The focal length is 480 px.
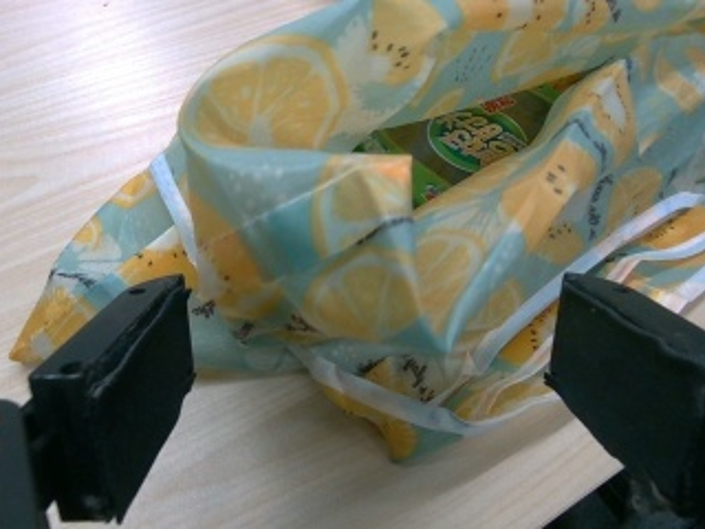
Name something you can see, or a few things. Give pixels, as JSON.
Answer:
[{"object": "green-labelled package", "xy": [483, 126]}]

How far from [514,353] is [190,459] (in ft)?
0.415

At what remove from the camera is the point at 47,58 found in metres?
0.283

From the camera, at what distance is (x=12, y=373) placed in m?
0.174

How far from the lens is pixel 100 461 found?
0.064m

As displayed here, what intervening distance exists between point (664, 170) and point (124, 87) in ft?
0.932

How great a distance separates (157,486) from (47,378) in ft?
0.378

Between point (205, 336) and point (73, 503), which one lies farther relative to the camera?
point (205, 336)

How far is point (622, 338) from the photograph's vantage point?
0.258 ft

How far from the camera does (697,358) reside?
0.066 meters

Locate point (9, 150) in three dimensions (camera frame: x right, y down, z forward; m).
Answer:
(-0.176, -0.058, 0.237)

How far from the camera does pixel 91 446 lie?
0.063 meters

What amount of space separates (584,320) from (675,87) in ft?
0.563

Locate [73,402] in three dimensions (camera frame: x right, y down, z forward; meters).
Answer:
(-0.037, 0.018, 0.062)

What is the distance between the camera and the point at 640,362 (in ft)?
0.245

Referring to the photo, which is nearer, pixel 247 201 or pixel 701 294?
pixel 247 201

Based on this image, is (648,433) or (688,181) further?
(688,181)

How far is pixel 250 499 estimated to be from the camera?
0.519 ft
